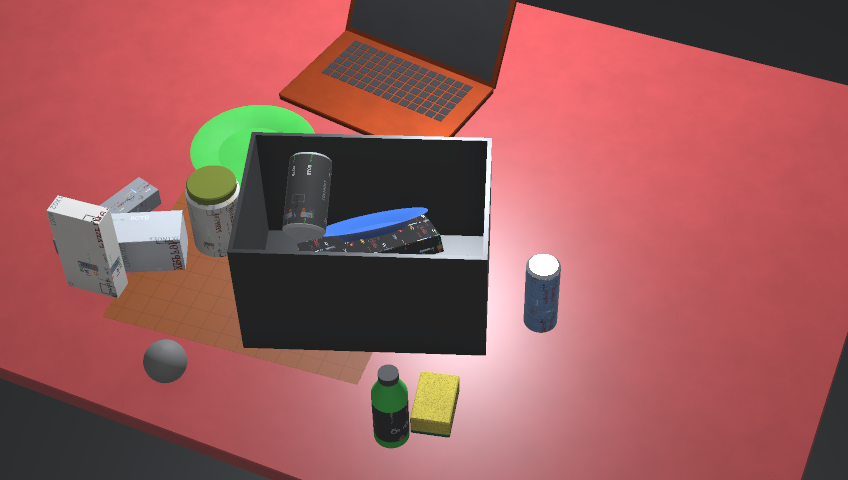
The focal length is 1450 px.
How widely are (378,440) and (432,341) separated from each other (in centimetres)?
18.9

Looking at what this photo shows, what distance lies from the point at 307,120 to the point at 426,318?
1.953 ft

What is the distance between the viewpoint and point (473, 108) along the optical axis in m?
2.640

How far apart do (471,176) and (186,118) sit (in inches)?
24.22

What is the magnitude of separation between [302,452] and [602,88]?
95.5cm

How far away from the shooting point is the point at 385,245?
224.2cm

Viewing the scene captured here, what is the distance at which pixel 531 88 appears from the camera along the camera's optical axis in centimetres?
269.3

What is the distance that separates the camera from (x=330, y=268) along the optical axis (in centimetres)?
213.3

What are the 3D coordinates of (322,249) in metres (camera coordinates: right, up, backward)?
(-0.160, -0.015, -2.288)

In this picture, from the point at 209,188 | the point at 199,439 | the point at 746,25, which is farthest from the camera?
the point at 746,25

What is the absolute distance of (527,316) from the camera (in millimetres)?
2273

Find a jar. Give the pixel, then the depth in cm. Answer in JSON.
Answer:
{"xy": [212, 208], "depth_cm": 232.5}

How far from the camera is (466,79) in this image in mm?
2696

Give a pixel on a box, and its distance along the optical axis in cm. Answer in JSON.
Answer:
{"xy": [87, 246], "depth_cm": 228.0}

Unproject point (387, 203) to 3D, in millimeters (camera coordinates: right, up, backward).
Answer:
(-60, 60, -2388)

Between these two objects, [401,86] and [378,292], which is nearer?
[378,292]

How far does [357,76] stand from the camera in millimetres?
2706

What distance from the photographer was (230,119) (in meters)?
2.631

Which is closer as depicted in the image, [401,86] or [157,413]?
[157,413]
